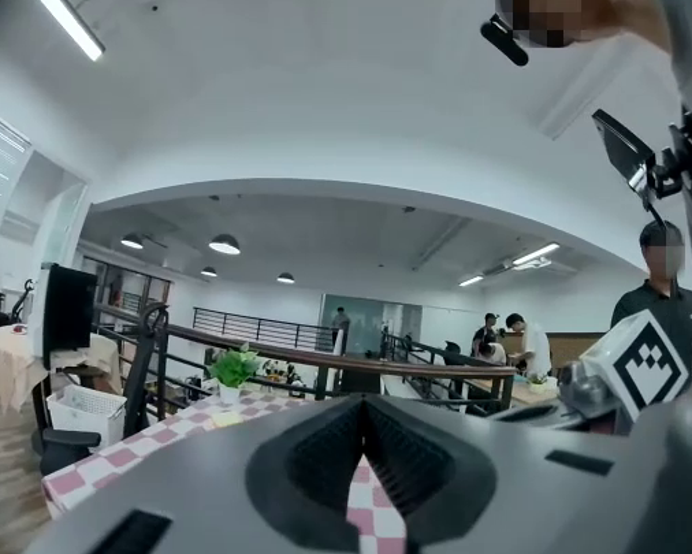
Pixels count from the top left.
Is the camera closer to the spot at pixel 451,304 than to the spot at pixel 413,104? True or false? False
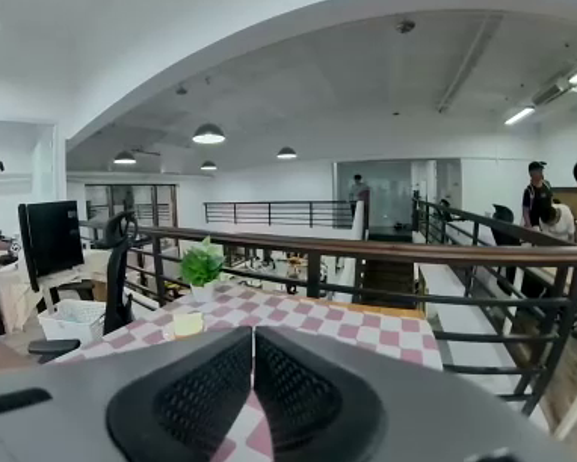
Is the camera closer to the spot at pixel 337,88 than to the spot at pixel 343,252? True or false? False
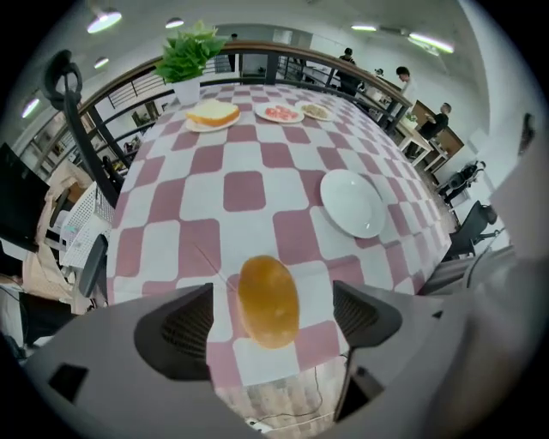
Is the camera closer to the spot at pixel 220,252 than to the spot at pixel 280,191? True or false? True
